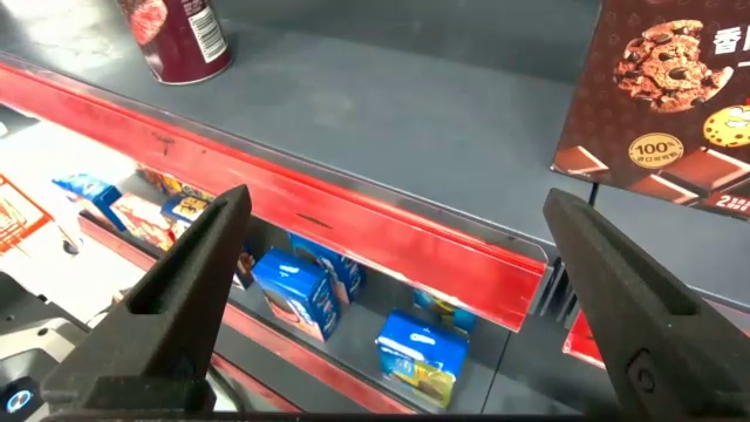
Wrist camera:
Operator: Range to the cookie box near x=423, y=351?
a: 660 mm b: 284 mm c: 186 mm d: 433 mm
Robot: d
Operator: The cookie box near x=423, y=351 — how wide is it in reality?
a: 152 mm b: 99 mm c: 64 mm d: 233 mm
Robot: b
